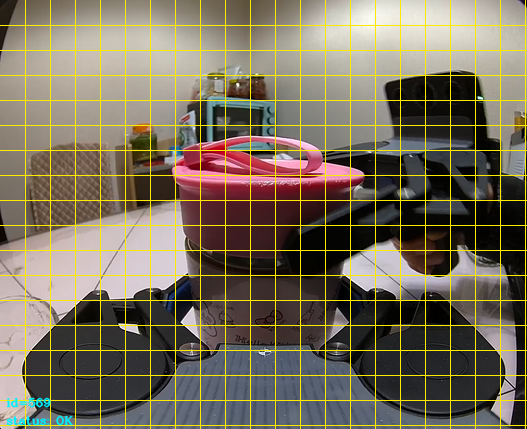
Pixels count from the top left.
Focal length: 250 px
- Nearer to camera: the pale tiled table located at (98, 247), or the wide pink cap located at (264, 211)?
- the wide pink cap
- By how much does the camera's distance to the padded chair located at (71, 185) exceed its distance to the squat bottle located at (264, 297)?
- 74.8cm
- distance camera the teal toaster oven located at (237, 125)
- 124.9cm
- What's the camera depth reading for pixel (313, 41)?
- 103.8cm
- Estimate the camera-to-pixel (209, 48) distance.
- 123.2cm
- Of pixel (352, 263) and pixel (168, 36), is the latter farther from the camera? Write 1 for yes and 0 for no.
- 1
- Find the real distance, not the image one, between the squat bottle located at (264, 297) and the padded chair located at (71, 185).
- 114.5cm
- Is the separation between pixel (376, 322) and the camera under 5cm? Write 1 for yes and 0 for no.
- 0
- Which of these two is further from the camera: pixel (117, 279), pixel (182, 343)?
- pixel (117, 279)
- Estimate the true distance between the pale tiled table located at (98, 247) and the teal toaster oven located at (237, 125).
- 107.0cm
